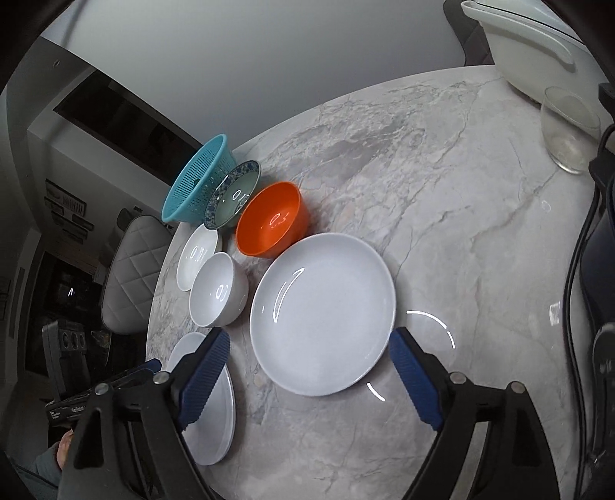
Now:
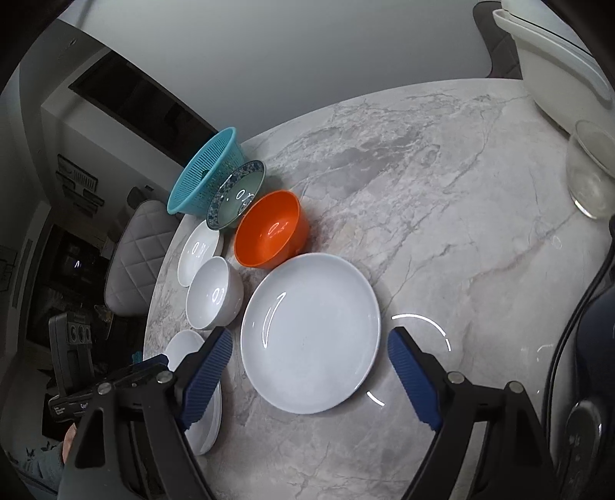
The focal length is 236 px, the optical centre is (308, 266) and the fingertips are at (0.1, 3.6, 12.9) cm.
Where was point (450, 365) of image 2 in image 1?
[467, 322]
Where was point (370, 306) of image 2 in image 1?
[382, 276]
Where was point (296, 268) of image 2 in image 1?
[302, 251]
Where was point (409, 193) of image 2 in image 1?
[402, 172]
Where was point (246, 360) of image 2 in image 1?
[258, 351]
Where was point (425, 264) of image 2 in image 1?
[426, 232]
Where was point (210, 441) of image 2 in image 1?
[225, 447]
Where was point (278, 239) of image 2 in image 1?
[279, 228]
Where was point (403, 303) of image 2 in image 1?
[412, 269]
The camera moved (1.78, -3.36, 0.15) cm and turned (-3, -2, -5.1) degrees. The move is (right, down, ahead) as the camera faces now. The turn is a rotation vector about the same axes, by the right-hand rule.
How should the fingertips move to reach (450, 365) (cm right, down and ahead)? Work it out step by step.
Match in image 1: (467, 322)
Lens distortion: too large to triangulate
Depth ≈ 16.1 cm
Right of the camera ≈ 12.1 cm
Down from the camera ≈ 8.3 cm
Offset = (right, down, depth) - fingertips = (12.1, 8.3, 16.1) - (0.1, 3.6, 12.9) = (12.0, 4.7, 3.2) cm
Would the fingertips close on that exact spot? no
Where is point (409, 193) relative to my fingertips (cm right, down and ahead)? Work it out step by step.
Match in image 1: (402, 172)
Lens distortion: too large to triangulate
Depth ≈ 24.7 cm
Right of the camera ≈ 11.8 cm
Down from the camera ≈ -8.6 cm
Offset = (right, down, depth) - fingertips = (11.8, -8.6, 24.7) - (0.1, 3.6, 12.9) = (11.7, -12.2, 11.8) cm
Would the fingertips close on that exact spot? no
